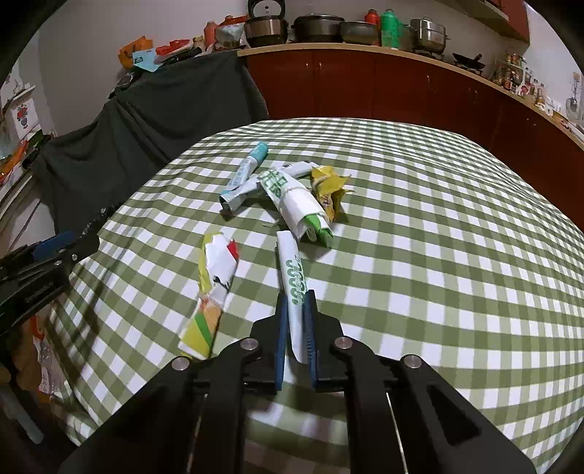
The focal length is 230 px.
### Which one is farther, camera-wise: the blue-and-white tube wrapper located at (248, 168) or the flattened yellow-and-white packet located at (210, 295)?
The blue-and-white tube wrapper is the farther one.

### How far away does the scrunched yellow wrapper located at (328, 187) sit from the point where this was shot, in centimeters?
Depth: 17.9 cm.

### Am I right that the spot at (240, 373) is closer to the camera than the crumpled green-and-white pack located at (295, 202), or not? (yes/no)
yes

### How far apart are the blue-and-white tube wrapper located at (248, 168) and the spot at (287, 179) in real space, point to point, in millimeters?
Somewhere around 74 mm.

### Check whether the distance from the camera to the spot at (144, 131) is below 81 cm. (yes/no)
no

